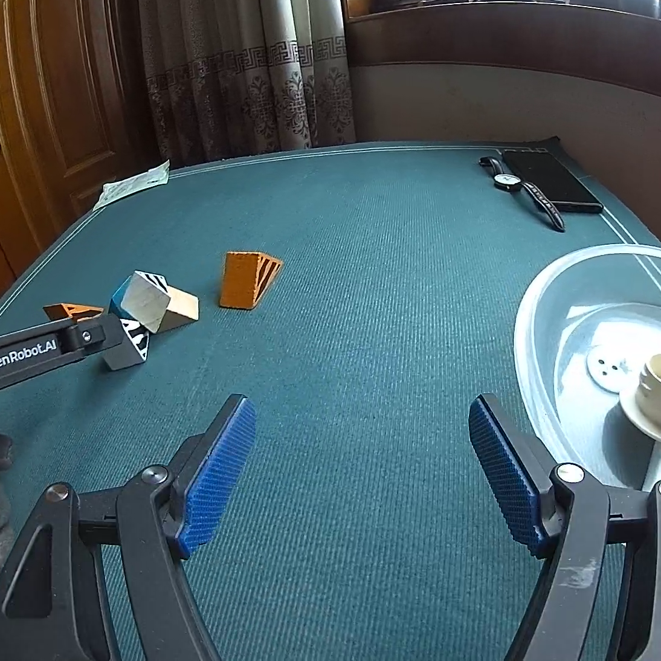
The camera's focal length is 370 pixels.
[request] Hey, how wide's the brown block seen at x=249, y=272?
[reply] 1.4 inches.
